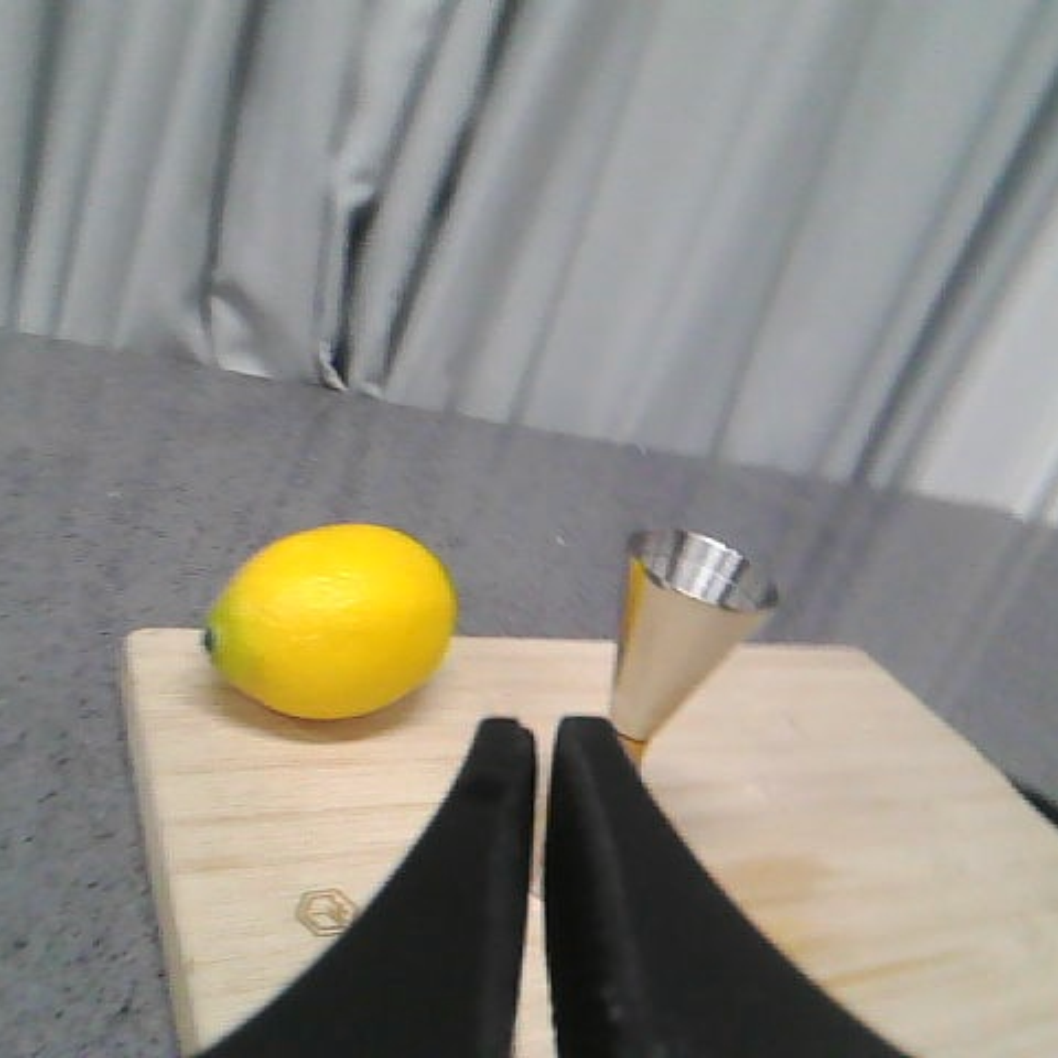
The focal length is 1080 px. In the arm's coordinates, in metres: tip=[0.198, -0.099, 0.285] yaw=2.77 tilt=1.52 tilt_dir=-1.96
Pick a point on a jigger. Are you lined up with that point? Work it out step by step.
Jigger: pixel (671, 589)
Where the gripper would land, going straight down: below the picture
Error right in the picture ≈ 0.056 m
Error up in the picture ≈ 0.166 m
Picture right, in the arm's axes = (cos(yaw), sin(yaw)) = (cos(2.77), sin(2.77)) = (-0.932, 0.363)
Picture up, in the arm's axes = (-sin(yaw), cos(yaw)) = (-0.363, -0.932)
Move = error right · picture right + error up · picture up = 0.056 · (-0.932, 0.363) + 0.166 · (-0.363, -0.932) = (-0.112, -0.134) m
Target = tip + move = (0.198, -0.099) + (-0.112, -0.134) = (0.086, -0.233) m
Distance to move = √((-0.112)² + (-0.134)²) = 0.175 m
Lined up (within 0.02 m)? 0.175 ≥ 0.02, so no
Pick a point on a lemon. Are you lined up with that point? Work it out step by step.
Lemon: pixel (333, 622)
Where the gripper would land, going straight down: below the picture
Error right in the picture ≈ -0.030 m
Error up in the picture ≈ 0.208 m
Picture right, in the arm's axes = (cos(yaw), sin(yaw)) = (cos(2.77), sin(2.77)) = (-0.932, 0.363)
Picture up, in the arm's axes = (-sin(yaw), cos(yaw)) = (-0.363, -0.932)
Move = error right · picture right + error up · picture up = -0.030 · (-0.932, 0.363) + 0.208 · (-0.363, -0.932) = (-0.048, -0.205) m
Target = tip + move = (0.198, -0.099) + (-0.048, -0.205) = (0.150, -0.304) m
Distance to move = √((-0.048)² + (-0.205)²) = 0.211 m
Lined up (within 0.02 m)? 0.211 ≥ 0.02, so no
